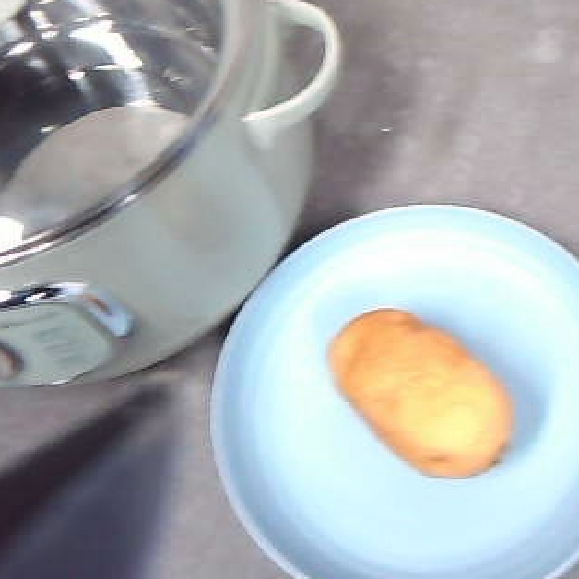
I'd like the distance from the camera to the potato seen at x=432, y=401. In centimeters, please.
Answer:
It's 35.1cm away.
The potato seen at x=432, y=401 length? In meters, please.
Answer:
Around 0.089m long.
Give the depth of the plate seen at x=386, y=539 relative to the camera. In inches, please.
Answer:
Close to 14.8in.
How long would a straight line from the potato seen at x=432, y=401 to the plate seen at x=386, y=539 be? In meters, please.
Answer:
roughly 0.075m
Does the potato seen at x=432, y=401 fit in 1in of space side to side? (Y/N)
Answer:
N.
